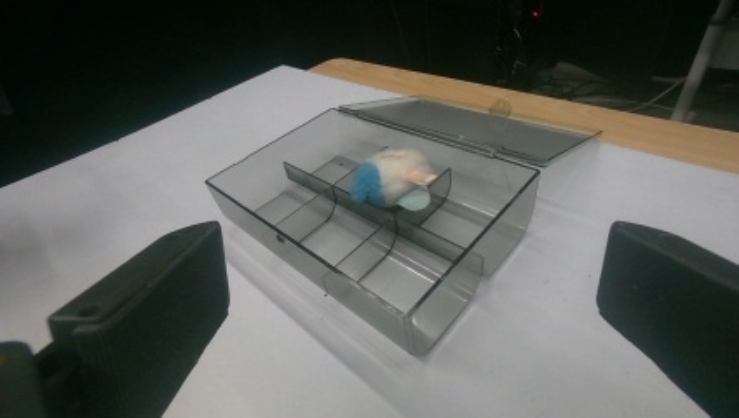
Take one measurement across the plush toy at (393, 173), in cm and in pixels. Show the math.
True size ≈ 4.0 cm
Edges: (390, 206), (396, 148)
Apparent size = sqrt((396 - 390)^2 + (206 - 148)^2) = 58 px
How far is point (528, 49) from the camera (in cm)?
195.5
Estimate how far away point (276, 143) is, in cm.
29.3
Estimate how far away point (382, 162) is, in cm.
24.4
